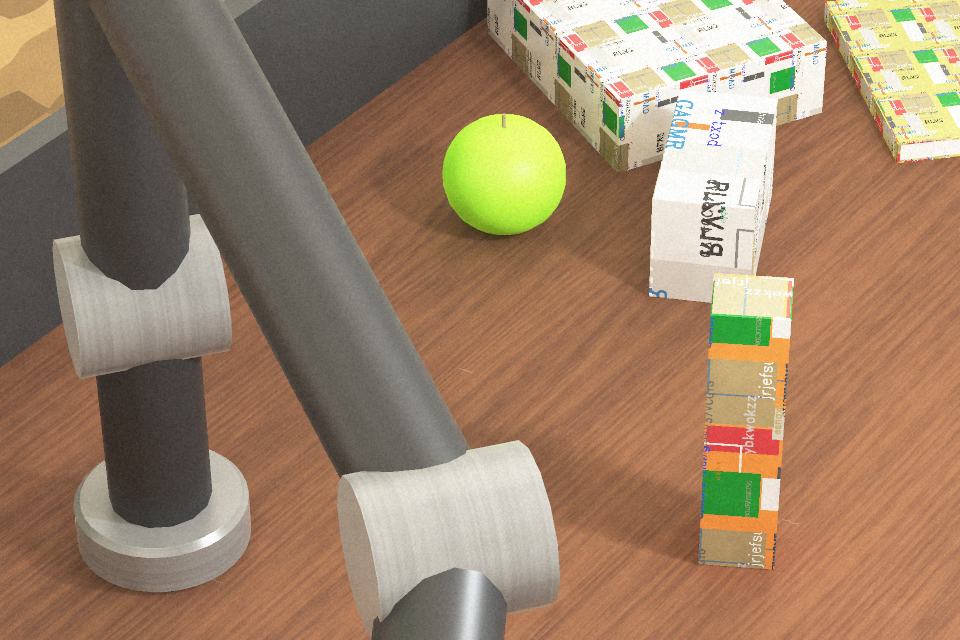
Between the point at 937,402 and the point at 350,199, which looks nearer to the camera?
the point at 937,402

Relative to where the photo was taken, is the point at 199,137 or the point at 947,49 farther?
the point at 947,49

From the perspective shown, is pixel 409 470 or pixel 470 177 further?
pixel 470 177

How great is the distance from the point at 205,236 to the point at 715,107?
47.8 centimetres

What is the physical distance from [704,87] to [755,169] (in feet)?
0.475

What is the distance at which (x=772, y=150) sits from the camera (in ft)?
6.771

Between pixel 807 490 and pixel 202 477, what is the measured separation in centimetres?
37.0

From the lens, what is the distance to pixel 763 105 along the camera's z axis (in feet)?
6.734

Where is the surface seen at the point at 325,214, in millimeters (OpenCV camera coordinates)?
(-75, -51, 1476)

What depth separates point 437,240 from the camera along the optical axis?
2070mm

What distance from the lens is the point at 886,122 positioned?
2.151 metres

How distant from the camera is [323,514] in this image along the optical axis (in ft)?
6.071

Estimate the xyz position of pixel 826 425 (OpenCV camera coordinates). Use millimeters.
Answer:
(217, 66, 1913)

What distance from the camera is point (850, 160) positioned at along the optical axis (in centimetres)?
214.1

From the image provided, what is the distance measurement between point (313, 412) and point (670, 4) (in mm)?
819

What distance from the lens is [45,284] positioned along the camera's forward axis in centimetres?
197.2

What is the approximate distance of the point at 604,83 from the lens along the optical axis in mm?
2109
